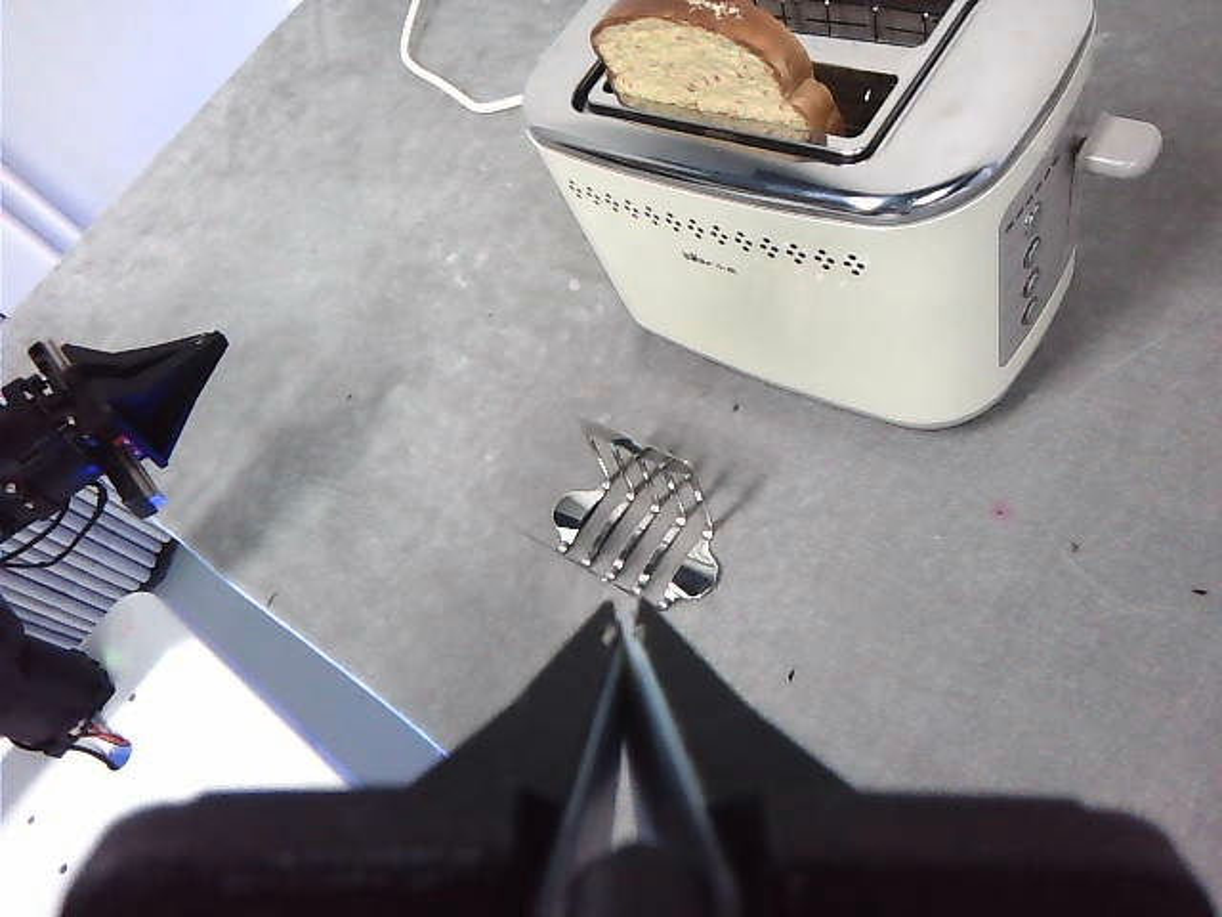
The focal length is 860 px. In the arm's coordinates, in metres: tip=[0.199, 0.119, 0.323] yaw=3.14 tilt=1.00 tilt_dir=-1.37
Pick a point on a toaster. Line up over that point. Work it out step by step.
Toaster: at (881, 268)
Going straight down, the gripper lands: below the picture
Gap right in the picture ≈ 0.061 m
Gap up in the picture ≈ 0.213 m
Picture right, in the arm's axes = (cos(yaw), sin(yaw)) = (cos(3.14), sin(3.14)) = (-1.000, 0.002)
Picture up, in the arm's axes = (-sin(yaw), cos(yaw)) = (-0.002, -1.000)
Move = gap right · picture right + gap up · picture up = 0.061 · (-1.000, 0.002) + 0.213 · (-0.002, -1.000) = (-0.061, -0.213) m
Goal = tip + move = (0.199, 0.119) + (-0.061, -0.213) = (0.138, -0.094) m
Length of the move = √((-0.061)² + (-0.213)²) = 0.222 m
Lined up to begin with (within 0.02 m)? 0.222 ≥ 0.02, so no
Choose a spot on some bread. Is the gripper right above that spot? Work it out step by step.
Bread: at (711, 62)
Going straight down, the gripper lands: below the picture
Gap right in the picture ≈ 0.009 m
Gap up in the picture ≈ 0.283 m
Picture right, in the arm's axes = (cos(yaw), sin(yaw)) = (cos(3.14), sin(3.14)) = (-1.000, 0.002)
Picture up, in the arm's axes = (-sin(yaw), cos(yaw)) = (-0.002, -1.000)
Move = gap right · picture right + gap up · picture up = 0.009 · (-1.000, 0.002) + 0.283 · (-0.002, -1.000) = (-0.010, -0.283) m
Goal = tip + move = (0.199, 0.119) + (-0.010, -0.283) = (0.189, -0.164) m
Length of the move = √((-0.010)² + (-0.283)²) = 0.283 m
Lined up (within 0.02 m)? 0.283 ≥ 0.02, so no
